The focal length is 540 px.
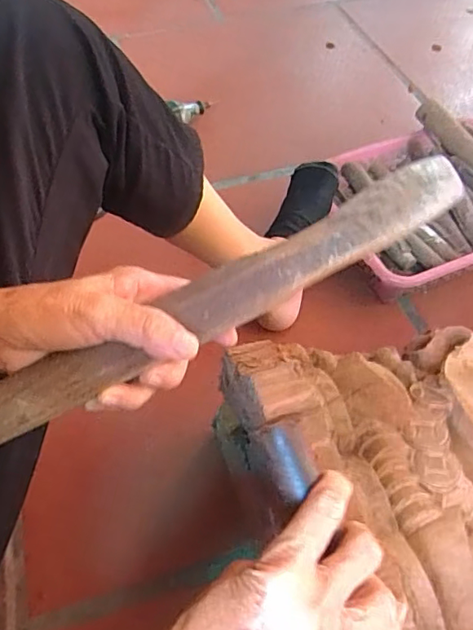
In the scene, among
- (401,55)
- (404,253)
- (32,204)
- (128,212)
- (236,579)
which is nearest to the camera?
(236,579)

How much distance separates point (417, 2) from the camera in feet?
3.925

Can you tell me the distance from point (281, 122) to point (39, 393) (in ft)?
2.485

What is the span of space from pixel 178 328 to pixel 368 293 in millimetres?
458

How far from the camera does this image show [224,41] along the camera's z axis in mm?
1106

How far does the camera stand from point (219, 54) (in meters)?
1.066

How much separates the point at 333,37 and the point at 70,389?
104.1 centimetres

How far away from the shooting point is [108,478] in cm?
60.9

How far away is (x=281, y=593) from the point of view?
10.68 inches

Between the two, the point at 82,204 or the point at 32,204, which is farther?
the point at 82,204

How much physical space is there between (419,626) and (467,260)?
0.452 m

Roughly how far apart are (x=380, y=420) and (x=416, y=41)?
3.204 ft

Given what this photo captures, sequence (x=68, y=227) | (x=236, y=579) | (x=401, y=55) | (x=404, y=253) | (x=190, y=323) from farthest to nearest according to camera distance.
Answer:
(x=401, y=55) → (x=404, y=253) → (x=68, y=227) → (x=190, y=323) → (x=236, y=579)

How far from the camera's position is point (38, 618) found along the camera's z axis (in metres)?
0.519

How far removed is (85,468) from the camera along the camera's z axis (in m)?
0.611

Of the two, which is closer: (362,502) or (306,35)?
(362,502)

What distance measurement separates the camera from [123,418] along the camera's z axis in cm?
63.3

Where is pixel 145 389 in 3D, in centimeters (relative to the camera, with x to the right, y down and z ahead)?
(-5.6, 4.5, 33.1)

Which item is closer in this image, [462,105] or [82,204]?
[82,204]

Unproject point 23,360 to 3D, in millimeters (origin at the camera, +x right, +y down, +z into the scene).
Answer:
(-125, 26, 313)

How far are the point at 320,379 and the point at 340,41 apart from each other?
91.7 centimetres

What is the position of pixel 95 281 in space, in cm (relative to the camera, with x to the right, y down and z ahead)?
(-8.4, -2.0, 31.4)

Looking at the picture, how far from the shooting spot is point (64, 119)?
0.363 m
